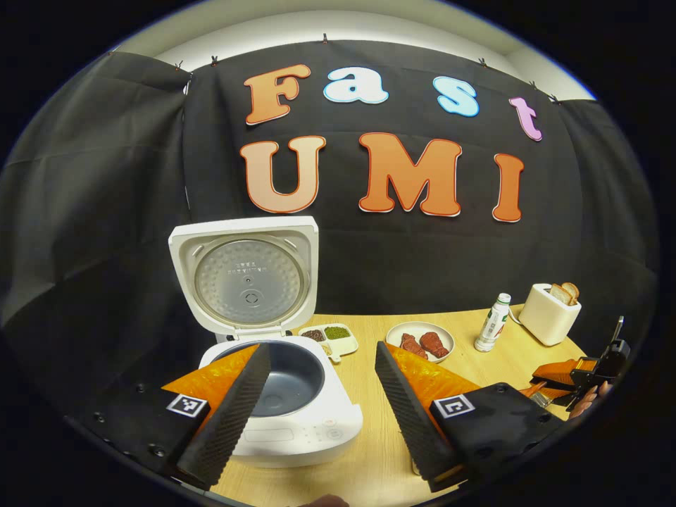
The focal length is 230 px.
- depth of the spot at 473,367
Answer in a sentence.
- The depth is 46.3 centimetres.
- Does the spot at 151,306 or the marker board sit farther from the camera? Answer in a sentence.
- I can't find the marker board in this picture.
